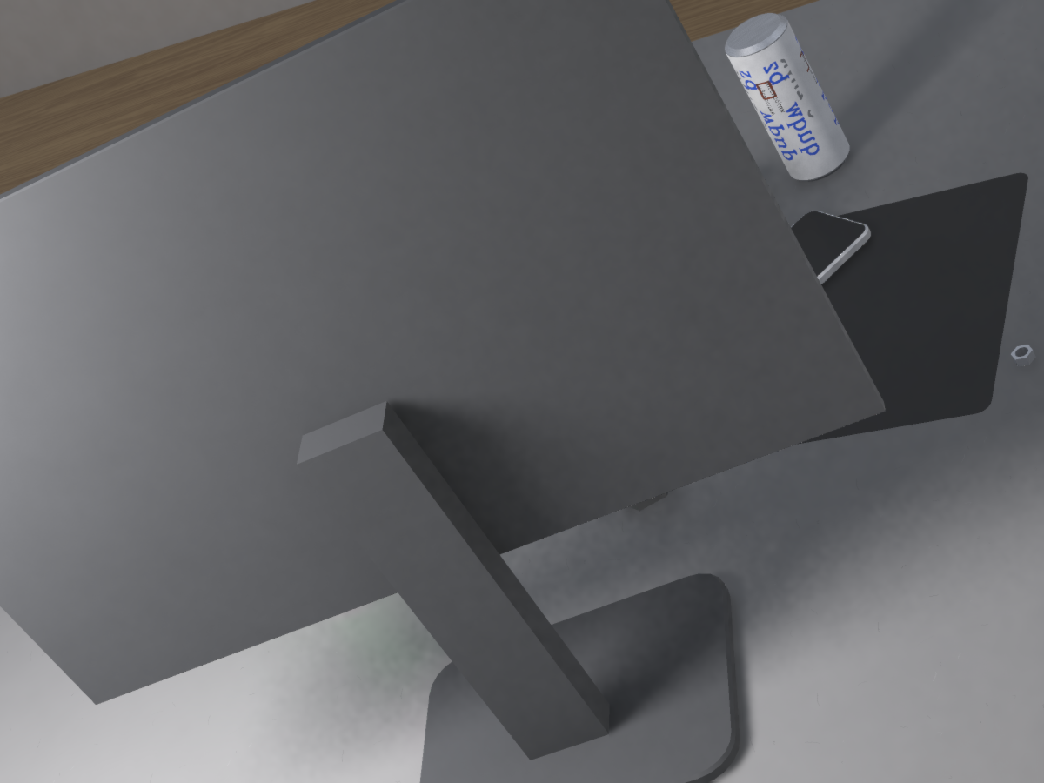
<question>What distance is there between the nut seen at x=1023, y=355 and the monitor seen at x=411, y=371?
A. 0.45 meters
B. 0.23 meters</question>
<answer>A</answer>
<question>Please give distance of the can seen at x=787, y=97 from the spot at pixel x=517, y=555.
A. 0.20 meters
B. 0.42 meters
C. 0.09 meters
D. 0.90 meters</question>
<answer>B</answer>
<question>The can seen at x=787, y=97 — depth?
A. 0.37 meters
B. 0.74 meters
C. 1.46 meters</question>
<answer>C</answer>
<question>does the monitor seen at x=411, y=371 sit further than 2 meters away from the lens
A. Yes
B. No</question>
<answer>B</answer>
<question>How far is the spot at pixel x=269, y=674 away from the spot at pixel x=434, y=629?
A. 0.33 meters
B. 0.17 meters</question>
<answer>A</answer>
